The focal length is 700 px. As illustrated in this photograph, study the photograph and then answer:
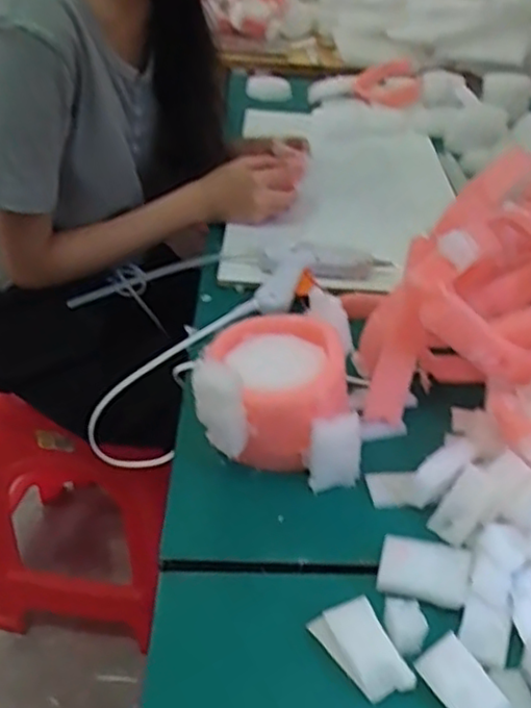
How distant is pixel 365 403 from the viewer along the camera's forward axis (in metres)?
0.576

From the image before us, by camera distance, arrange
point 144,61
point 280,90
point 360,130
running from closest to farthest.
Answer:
point 144,61, point 360,130, point 280,90

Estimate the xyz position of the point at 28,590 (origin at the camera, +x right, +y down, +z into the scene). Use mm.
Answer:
(-411, 411, 1185)

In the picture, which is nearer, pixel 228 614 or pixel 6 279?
pixel 228 614

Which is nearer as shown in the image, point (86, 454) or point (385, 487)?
point (385, 487)

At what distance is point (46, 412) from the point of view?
97.2cm

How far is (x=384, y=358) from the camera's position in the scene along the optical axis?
56.8 centimetres

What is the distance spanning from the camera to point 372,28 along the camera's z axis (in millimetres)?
1698

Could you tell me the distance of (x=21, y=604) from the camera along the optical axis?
3.917ft

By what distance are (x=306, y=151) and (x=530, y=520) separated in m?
0.622

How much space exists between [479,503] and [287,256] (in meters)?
0.367

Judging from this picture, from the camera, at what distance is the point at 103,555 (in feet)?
4.634

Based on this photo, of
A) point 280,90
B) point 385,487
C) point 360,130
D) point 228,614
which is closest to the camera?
point 228,614

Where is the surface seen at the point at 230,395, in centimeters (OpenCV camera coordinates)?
(-2.3, 2.8, 46.7)

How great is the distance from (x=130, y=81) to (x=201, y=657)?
658 mm

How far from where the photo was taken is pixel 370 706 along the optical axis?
0.368m

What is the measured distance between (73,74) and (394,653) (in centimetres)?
61.6

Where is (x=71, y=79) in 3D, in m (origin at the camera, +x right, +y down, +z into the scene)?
(-0.186, -0.260, 0.730)

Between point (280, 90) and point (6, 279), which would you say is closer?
point (6, 279)

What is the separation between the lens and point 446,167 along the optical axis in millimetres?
1108

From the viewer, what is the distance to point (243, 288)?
0.754 meters

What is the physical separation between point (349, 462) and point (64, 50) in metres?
0.484

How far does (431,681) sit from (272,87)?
3.801 feet
